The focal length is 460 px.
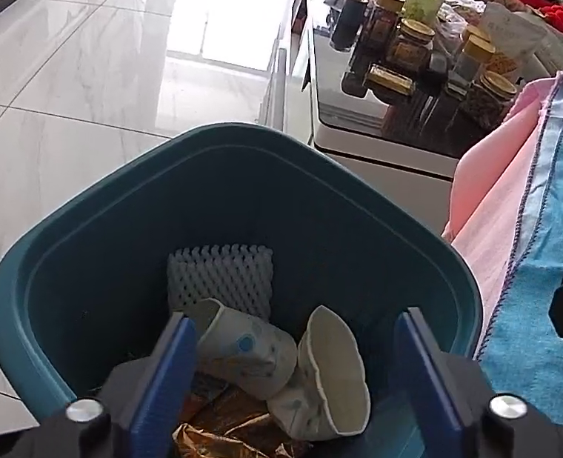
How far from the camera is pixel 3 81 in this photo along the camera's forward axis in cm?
117.6

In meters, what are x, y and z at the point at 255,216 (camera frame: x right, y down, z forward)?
(-0.015, -0.007, 0.260)

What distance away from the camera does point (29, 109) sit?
3.711ft

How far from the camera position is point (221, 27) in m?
1.72

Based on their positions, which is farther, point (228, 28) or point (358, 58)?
point (228, 28)

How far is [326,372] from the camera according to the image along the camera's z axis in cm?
24.8

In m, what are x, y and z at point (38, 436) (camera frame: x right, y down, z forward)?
(-0.042, 0.036, 0.064)

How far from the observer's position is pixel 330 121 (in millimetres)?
741

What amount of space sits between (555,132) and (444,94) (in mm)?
673

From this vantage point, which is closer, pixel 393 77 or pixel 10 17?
pixel 393 77

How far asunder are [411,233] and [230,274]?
111 mm

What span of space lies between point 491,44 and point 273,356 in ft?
3.08

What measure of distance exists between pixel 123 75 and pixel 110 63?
95 millimetres

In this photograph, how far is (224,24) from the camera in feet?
5.71

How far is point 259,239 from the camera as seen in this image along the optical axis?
268 millimetres

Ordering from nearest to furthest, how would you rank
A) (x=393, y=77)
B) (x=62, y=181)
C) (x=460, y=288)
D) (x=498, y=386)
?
1. (x=498, y=386)
2. (x=460, y=288)
3. (x=393, y=77)
4. (x=62, y=181)

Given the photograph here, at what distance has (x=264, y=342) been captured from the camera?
0.827 ft
